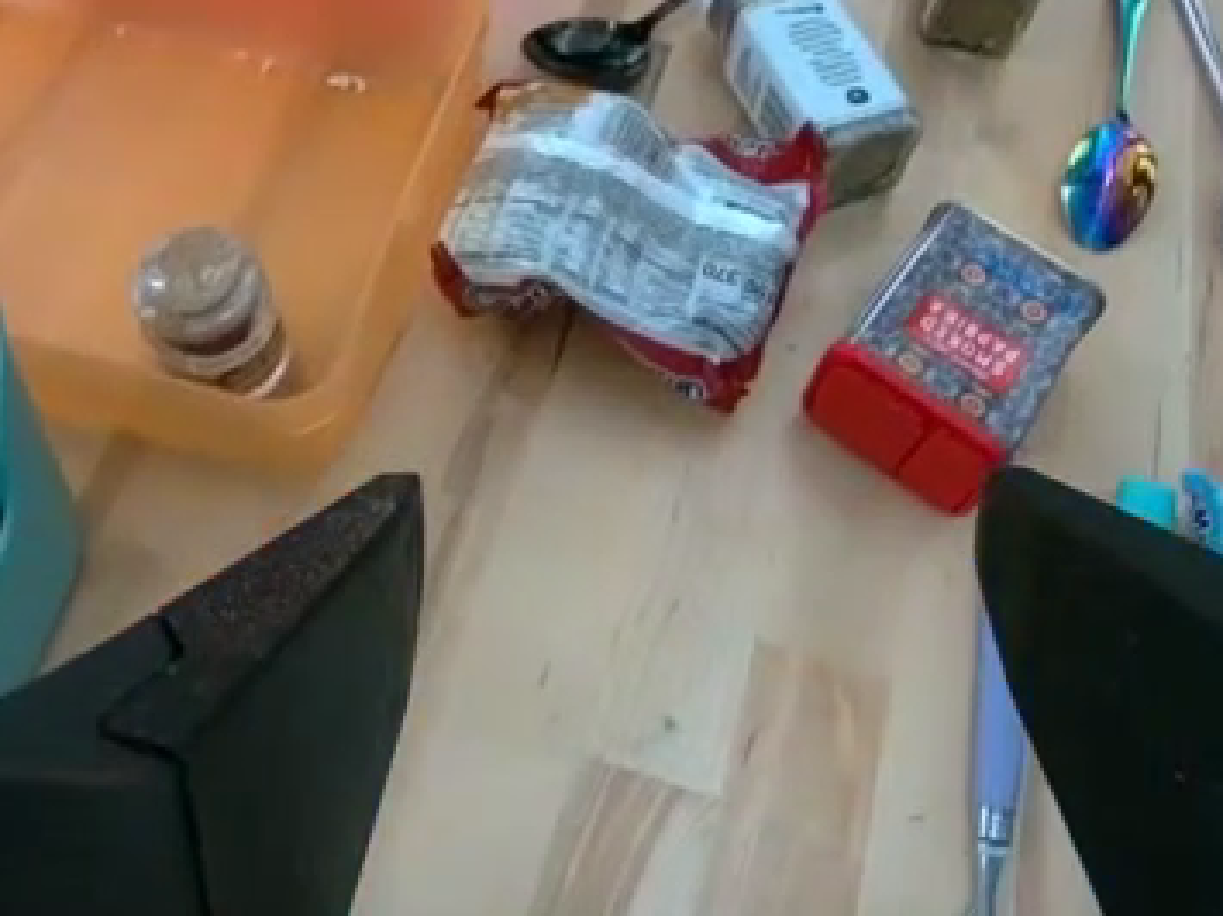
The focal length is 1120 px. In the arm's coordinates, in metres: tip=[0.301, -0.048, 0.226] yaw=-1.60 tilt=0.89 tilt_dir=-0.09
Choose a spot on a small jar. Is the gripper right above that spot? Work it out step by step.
Small jar: at (204, 311)
Going straight down, the gripper lands at: (576, 826)
Gap right in the picture ≈ -0.116 m
Gap up in the picture ≈ 0.135 m
Picture right, in the arm's axes = (cos(yaw), sin(yaw)) = (cos(-1.60), sin(-1.60)) = (-0.029, -1.000)
Picture up, in the arm's axes = (-sin(yaw), cos(yaw)) = (1.000, -0.029)
Move = gap right × picture right + gap up × picture up = -0.116 × (-0.029, -1.000) + 0.135 × (1.000, -0.029) = (0.138, 0.112) m
New position = tip + move = (0.301, -0.048) + (0.138, 0.112) = (0.439, 0.064) m
Distance to move = √(0.138² + 0.112²) = 0.178 m
Lined up (within 0.02 m)? 0.178 ≥ 0.02, so no
